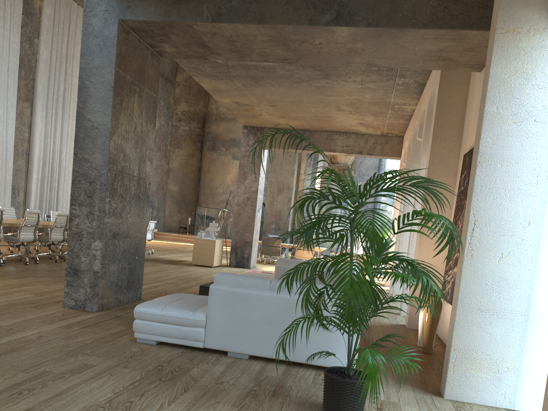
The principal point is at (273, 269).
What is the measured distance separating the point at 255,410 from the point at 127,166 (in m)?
3.82

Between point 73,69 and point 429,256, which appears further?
point 73,69

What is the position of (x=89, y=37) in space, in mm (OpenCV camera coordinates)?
(-2050, -2578, 5229)

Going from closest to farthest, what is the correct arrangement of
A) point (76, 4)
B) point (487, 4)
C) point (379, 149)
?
point (487, 4) < point (379, 149) < point (76, 4)

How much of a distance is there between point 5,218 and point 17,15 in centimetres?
810

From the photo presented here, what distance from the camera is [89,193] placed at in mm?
5349

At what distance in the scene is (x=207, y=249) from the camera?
1221 centimetres

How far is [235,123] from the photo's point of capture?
2639 centimetres

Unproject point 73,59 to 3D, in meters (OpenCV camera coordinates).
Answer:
(-7.51, -7.84, 17.61)

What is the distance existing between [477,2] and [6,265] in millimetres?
8267

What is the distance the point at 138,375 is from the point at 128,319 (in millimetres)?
1934

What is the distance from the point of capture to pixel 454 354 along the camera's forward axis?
3618 mm

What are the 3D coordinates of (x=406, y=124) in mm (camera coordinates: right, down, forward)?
(3046, -3302, 10773)

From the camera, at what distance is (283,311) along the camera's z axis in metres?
4.06

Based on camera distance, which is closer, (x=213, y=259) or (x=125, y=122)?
(x=125, y=122)

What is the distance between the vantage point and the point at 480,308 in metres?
3.56

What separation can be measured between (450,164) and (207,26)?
3.52 metres

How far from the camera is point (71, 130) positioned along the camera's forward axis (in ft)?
59.1

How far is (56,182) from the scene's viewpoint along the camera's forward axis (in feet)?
57.6

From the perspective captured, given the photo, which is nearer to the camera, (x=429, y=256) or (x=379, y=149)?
(x=429, y=256)

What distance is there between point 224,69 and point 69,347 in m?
6.05

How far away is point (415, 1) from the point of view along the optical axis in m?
4.60

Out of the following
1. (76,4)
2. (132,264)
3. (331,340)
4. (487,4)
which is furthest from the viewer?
(76,4)
